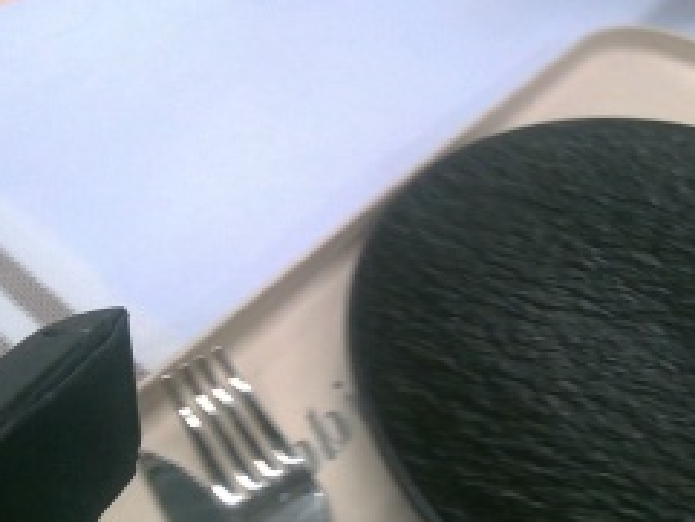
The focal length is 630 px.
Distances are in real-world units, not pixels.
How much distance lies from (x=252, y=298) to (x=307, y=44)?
203 mm

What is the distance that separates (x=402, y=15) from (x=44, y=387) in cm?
36.3

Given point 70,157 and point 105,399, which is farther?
point 70,157

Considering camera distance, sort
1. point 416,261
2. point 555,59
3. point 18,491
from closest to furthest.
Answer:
point 18,491 → point 416,261 → point 555,59

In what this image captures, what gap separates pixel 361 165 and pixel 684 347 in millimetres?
152

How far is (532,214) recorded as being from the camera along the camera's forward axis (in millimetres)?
234

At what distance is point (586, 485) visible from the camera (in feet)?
0.547

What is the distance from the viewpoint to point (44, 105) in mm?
324

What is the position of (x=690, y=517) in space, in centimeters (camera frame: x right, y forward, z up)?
(9.2, 16.1, -6.9)

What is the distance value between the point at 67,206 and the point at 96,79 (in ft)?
0.340

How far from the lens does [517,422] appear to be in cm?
17.9

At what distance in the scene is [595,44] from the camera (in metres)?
0.338

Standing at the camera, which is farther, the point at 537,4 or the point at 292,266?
the point at 537,4

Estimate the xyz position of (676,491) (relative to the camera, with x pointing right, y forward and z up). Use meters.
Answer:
(0.090, 0.166, -0.063)

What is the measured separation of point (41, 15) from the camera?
1.298ft

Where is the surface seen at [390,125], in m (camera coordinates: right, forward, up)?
(0.021, 0.307, 0.065)

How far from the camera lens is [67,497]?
7.3 centimetres

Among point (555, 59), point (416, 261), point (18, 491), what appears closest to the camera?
point (18, 491)

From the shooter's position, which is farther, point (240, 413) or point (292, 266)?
point (292, 266)

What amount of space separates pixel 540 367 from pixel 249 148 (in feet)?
0.559

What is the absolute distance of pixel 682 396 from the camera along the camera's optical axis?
7.32 inches

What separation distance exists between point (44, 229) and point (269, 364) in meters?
0.121

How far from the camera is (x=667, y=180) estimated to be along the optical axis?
24.5cm
